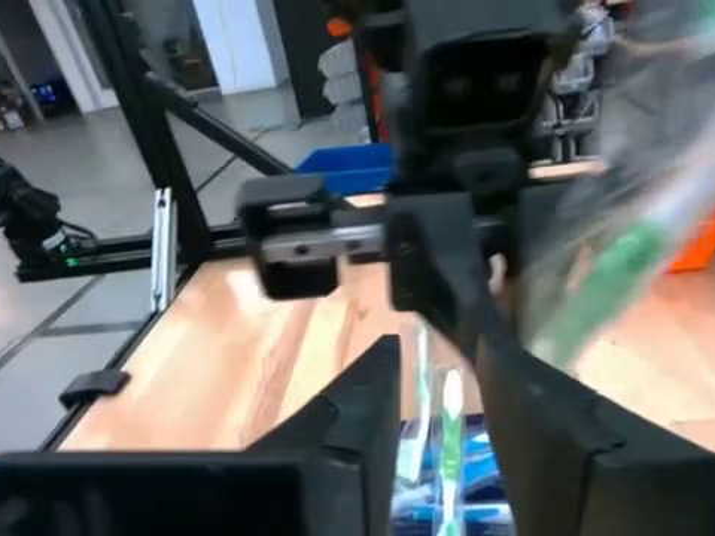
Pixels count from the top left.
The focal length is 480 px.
Of the spot at x=250, y=359 and the spot at x=0, y=407, the one in front from the camera's view is the spot at x=250, y=359.
The camera's distance to the spot at x=495, y=490 comes out to 11 inches.
The camera sees the spot at x=64, y=57 at a depth of 200 inches.
